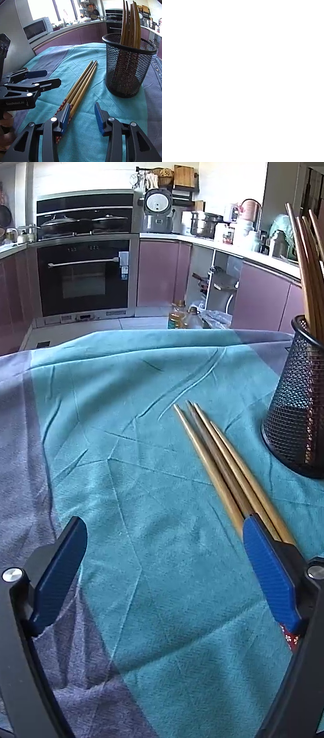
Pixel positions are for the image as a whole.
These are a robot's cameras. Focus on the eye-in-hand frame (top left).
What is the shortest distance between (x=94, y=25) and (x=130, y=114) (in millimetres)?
1784

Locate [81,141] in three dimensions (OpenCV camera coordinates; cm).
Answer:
(0.0, 9.0, 8.9)

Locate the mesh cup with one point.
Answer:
(128, 64)

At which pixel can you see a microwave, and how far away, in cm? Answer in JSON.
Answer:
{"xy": [37, 29], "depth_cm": 61.2}

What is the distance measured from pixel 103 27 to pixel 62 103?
7.861 feet

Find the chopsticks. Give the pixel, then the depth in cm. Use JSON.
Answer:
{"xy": [82, 84], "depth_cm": 16.2}

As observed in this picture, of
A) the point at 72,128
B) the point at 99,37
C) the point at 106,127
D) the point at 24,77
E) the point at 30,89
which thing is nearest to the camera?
the point at 106,127

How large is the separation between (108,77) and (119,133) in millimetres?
100

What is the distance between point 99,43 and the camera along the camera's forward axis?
0.297 meters

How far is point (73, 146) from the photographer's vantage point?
0.084 m

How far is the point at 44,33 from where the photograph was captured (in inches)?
27.56

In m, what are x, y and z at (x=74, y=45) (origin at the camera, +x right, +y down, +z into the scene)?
(-0.036, -0.193, 0.380)

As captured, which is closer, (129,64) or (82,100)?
(129,64)

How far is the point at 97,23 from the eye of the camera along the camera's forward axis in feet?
4.729

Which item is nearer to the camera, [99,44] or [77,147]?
[77,147]

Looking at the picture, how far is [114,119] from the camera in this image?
0.234 feet

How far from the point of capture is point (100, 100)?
133 millimetres

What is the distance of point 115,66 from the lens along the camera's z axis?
102 millimetres

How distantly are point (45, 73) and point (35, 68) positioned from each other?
159 mm

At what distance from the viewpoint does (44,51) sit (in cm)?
43.1
